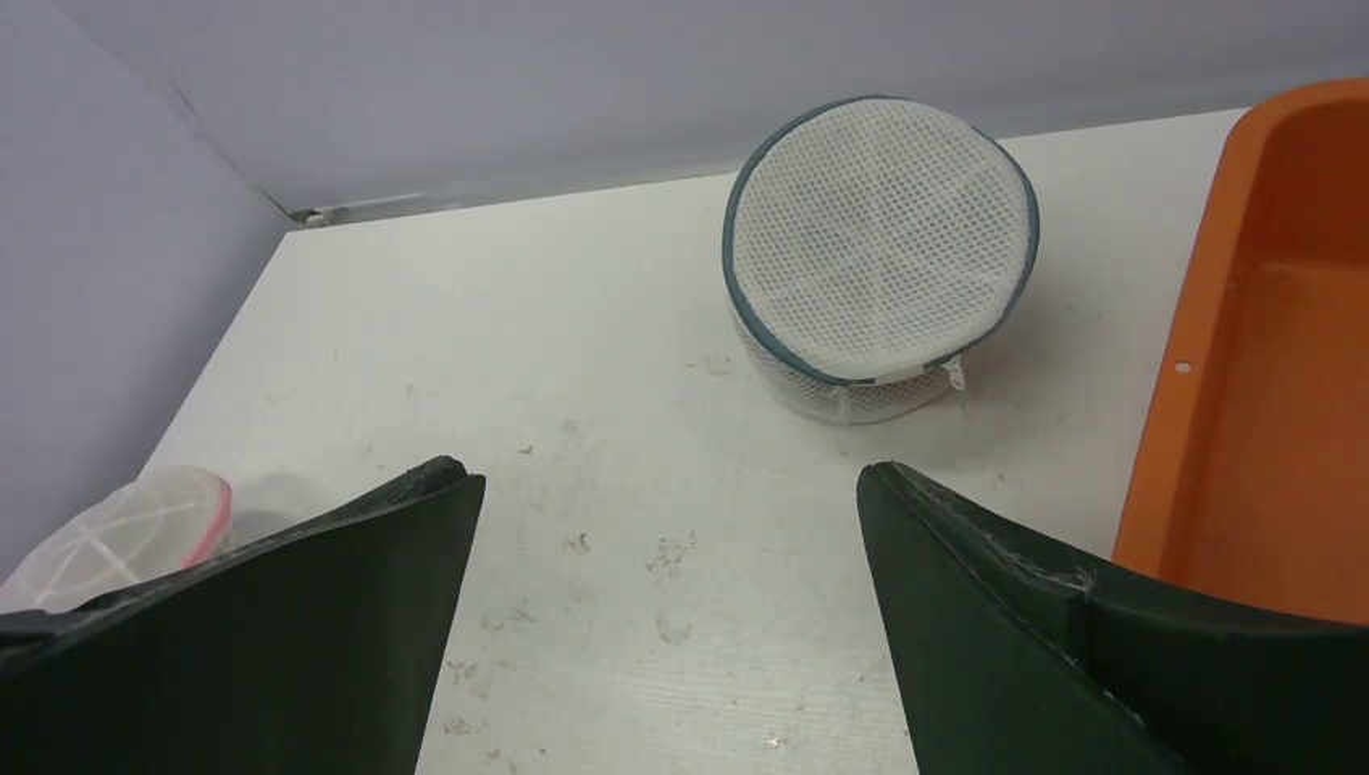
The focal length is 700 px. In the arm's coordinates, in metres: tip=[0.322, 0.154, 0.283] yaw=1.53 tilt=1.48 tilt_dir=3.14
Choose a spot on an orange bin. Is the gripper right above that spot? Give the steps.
Orange bin: pixel (1247, 496)
Spot straight below the gripper: (857, 706)
Error right in the image ~ 0.212 m
Error up in the image ~ 0.087 m
Image right, in the arm's axes = (cos(yaw), sin(yaw)) = (cos(1.53), sin(1.53)) = (0.041, 0.999)
Image up, in the arm's axes = (-sin(yaw), cos(yaw)) = (-0.999, 0.041)
Move = error right * image right + error up * image up = 0.212 * (0.041, 0.999) + 0.087 * (-0.999, 0.041) = (-0.078, 0.215) m
New position = tip + move = (0.322, 0.154) + (-0.078, 0.215) = (0.244, 0.369) m
Distance to move = sqrt((-0.078)**2 + 0.215**2) = 0.229 m
Lined up (within 0.02 m)? 0.229 >= 0.02, so no
